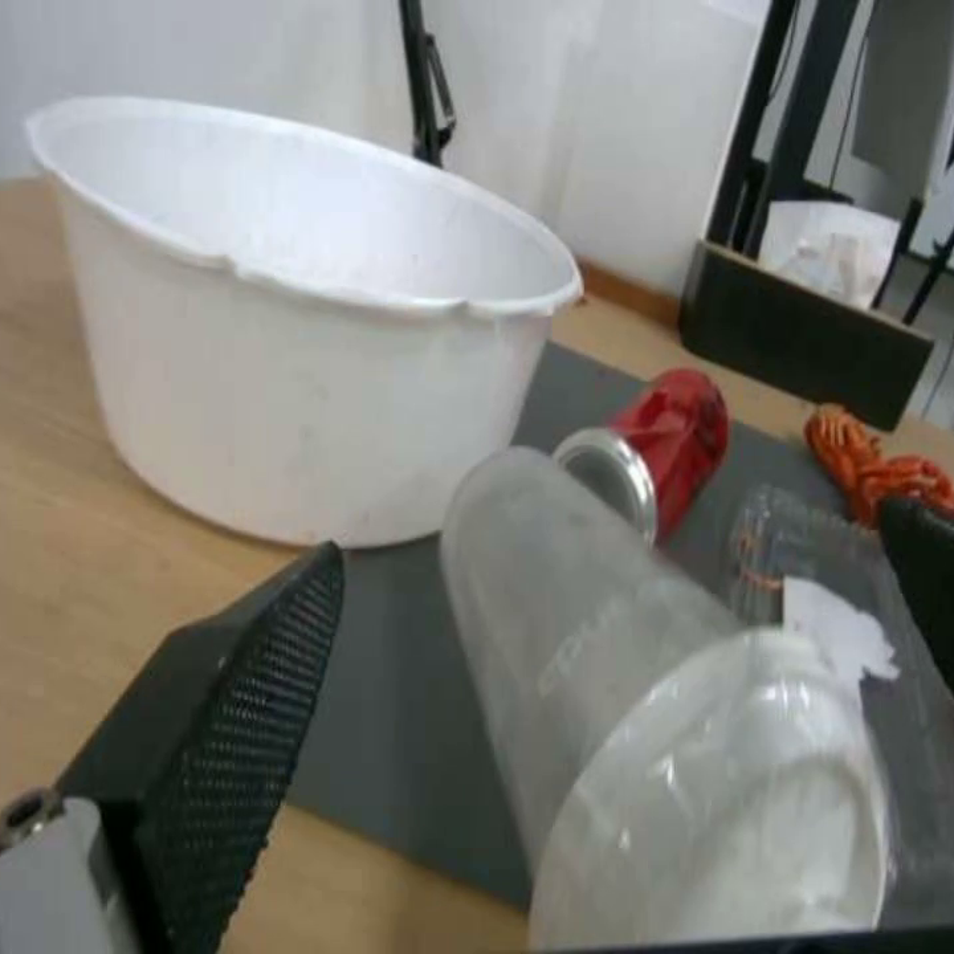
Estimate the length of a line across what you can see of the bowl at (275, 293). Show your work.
Physical size: about 20.7 cm
Endpoints: (201, 517), (329, 132)
Size in the image = sqrt((329 - 201)^2 + (517 - 132)^2) = 406 px
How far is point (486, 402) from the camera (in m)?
0.26
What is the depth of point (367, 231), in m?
0.39
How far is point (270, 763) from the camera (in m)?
0.09
